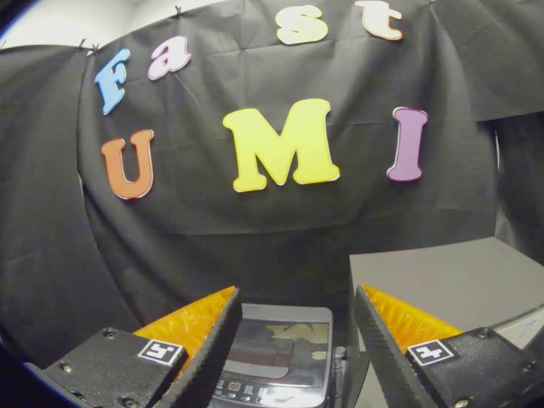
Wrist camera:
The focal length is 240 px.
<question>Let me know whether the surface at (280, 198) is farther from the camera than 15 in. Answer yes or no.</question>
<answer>yes</answer>
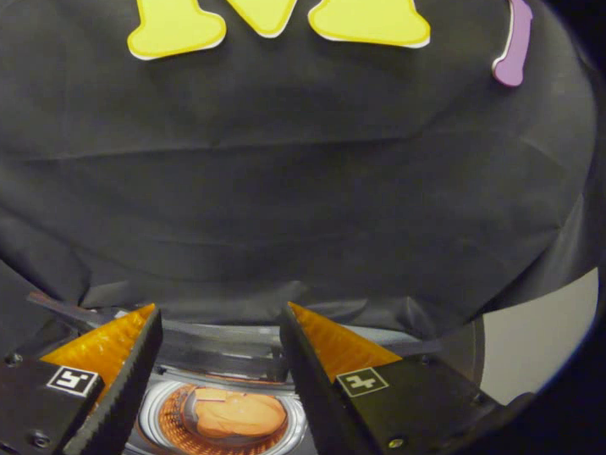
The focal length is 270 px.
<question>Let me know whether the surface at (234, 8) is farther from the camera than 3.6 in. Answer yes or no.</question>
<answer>yes</answer>
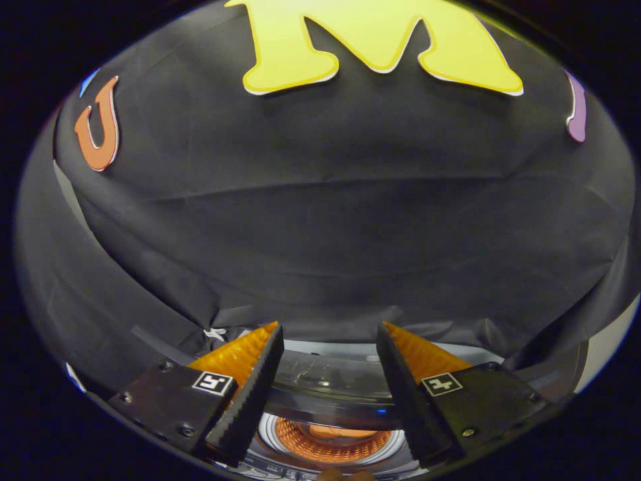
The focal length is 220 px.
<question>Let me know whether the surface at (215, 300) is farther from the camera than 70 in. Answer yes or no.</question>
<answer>no</answer>
